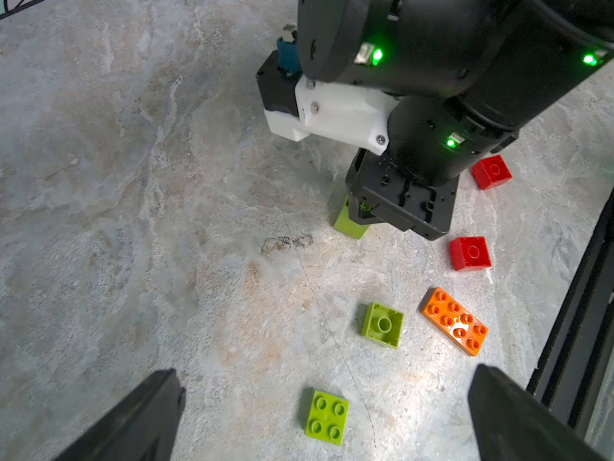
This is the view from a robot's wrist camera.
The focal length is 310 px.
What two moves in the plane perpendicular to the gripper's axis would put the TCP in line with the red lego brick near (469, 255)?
15.7 cm right, 10.2 cm down.

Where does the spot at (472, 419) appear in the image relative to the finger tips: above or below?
Below.

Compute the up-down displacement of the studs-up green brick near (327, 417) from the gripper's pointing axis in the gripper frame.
18.4 cm down.

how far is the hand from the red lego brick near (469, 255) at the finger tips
About 28.0 cm.

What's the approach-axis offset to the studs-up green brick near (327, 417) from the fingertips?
About 9.8 cm.

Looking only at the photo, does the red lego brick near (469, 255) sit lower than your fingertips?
No.

